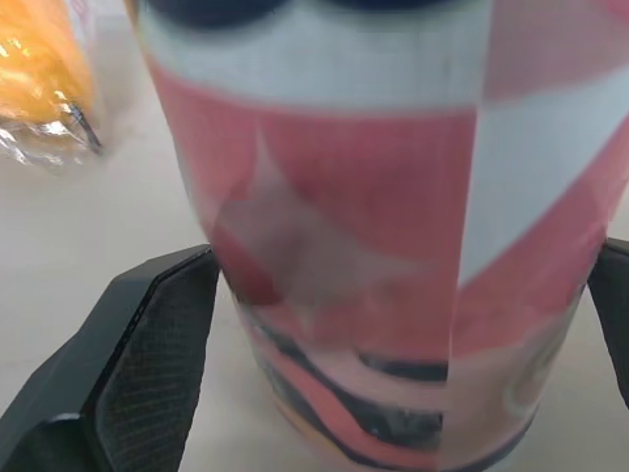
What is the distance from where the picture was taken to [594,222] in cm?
6.3

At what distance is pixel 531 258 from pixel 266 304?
0.117ft

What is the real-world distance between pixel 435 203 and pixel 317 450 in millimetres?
63

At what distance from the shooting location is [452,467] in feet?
0.30

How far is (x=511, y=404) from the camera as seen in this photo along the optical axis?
81 mm

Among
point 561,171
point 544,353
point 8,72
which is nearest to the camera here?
point 561,171

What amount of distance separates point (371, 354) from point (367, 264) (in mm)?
18

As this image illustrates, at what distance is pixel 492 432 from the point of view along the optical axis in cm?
8.5

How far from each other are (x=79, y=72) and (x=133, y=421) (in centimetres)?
17.8

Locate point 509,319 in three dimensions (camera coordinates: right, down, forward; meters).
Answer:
(0.026, 0.011, 0.066)

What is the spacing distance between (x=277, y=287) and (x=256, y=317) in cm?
1.1

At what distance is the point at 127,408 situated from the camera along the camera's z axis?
0.210 ft

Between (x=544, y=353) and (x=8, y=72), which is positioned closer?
(x=544, y=353)

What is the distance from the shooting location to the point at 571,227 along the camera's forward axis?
2.36 inches

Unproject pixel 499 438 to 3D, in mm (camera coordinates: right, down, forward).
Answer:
(33, 36, 88)

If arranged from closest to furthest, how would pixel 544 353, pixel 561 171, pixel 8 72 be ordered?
pixel 561 171 < pixel 544 353 < pixel 8 72

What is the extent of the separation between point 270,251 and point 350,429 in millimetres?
38

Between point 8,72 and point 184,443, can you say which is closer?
point 184,443

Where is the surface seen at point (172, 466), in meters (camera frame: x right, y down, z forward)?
(-0.020, 0.033, 0.075)

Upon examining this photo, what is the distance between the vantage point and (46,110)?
198 mm

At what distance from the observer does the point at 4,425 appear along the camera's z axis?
0.06 m

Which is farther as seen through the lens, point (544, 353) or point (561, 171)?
point (544, 353)

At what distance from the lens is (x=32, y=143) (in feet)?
0.67
